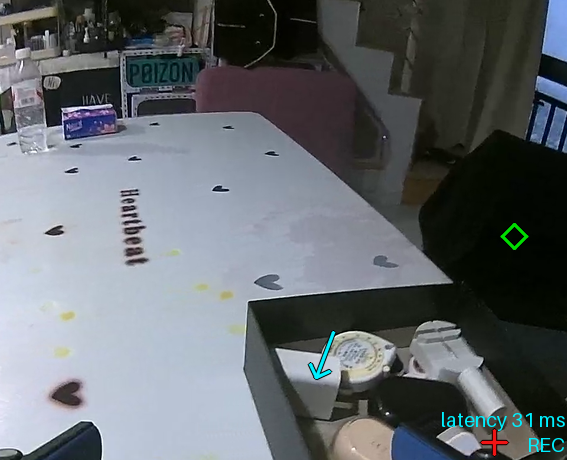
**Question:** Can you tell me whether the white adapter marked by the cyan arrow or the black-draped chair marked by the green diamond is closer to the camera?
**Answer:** The white adapter.

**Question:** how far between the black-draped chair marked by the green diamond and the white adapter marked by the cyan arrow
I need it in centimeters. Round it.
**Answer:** 90 cm.

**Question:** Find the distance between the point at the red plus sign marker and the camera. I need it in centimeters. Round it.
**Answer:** 28 cm.

